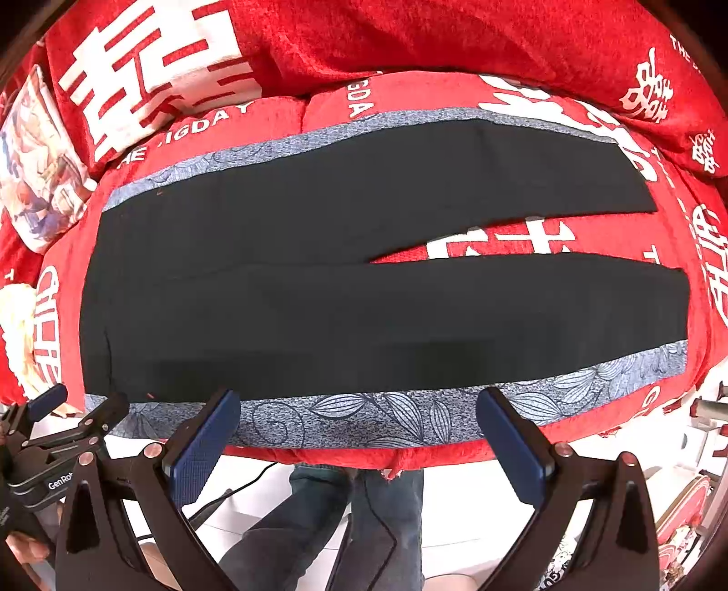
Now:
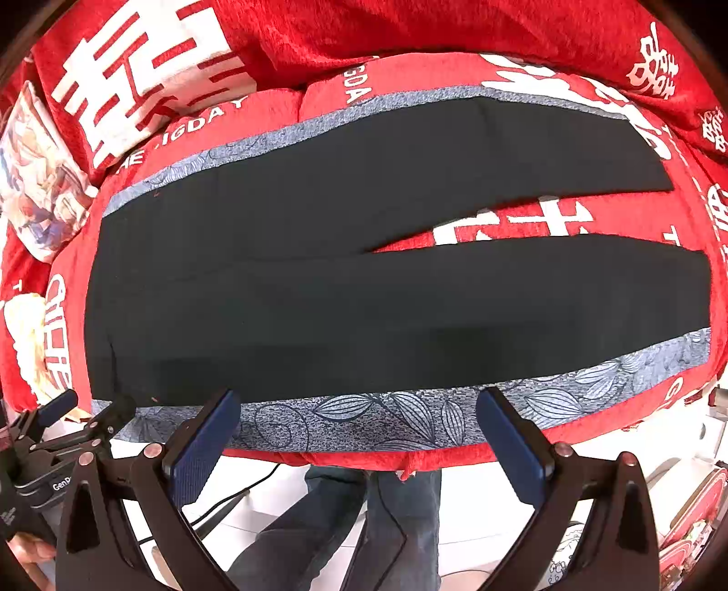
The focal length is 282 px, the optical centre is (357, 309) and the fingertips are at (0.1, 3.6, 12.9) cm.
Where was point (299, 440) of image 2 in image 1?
[295, 437]
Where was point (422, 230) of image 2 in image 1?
[417, 244]
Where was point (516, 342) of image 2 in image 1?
[501, 352]
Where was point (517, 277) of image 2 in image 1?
[503, 290]
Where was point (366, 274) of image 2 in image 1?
[365, 283]
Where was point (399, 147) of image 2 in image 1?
[399, 164]
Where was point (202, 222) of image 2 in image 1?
[205, 224]
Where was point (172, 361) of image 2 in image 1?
[171, 358]
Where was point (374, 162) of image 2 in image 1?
[375, 177]
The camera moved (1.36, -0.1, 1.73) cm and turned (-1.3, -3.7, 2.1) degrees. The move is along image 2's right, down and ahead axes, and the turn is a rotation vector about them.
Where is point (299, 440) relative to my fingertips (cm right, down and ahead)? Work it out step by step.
Same point in image 1: (295, 437)
Lens distortion: small
With the camera's turn undone = (295, 437) rotated by (1.3, 3.7, -2.1) degrees = (319, 430)
Parallax in x = 319 − 299 = 20 px
Pixels from centre = 319 − 357 = -38 px
Depth = (focal length × move right − pixels from centre × move ahead) / parallax = (282 × 1.36 − (-38) × 1.73) / 20 = (383.52 − (-65.74)) / 20 = 449.26 / 20 = 22.5 cm
Right of the camera ≈ -5.1 cm
Down from the camera ≈ 11.6 cm
From the fingertips = (right, down, depth) − fingertips = (-5.1, 11.6, 22.5) − (0.1, 3.6, 12.9) = (-5.2, 8.0, 9.6) cm
If I closed now, would that point be between the fingertips? no
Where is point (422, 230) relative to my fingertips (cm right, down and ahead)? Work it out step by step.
Same point in image 1: (417, 244)
Lens distortion: small
With the camera's turn undone = (417, 244) rotated by (1.3, 3.7, -2.1) degrees = (434, 234)
Parallax in x = 434 − 422 = 12 px
Pixels from centre = 434 − 357 = 77 px
Depth = (focal length × move right − pixels from centre × move ahead) / parallax = (282 × 1.36 − 77 × 1.73) / 12 = (383.52 − 133.21) / 12 = 250.31 / 12 = 20.9 cm
Right of the camera ≈ 5.0 cm
Down from the camera ≈ -6.2 cm
From the fingertips = (right, down, depth) − fingertips = (5.0, -6.2, 20.9) − (0.1, 3.6, 12.9) = (4.9, -9.8, 8.0) cm
If I closed now, would that point be between the fingertips? no
